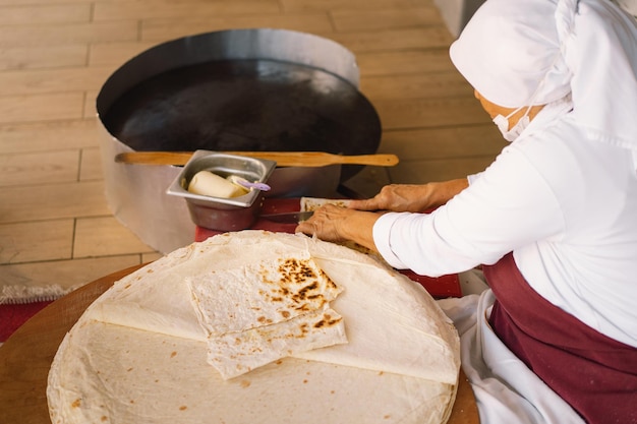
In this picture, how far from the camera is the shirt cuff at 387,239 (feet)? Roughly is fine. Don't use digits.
Six feet

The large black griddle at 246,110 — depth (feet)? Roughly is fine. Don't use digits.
Nine feet

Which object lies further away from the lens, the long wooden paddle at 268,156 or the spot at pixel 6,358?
The long wooden paddle at 268,156

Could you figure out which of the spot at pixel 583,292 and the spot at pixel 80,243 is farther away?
The spot at pixel 80,243

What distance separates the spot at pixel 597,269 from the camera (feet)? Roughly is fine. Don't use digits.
Five feet

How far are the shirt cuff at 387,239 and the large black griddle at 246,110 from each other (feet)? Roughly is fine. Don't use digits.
Three feet

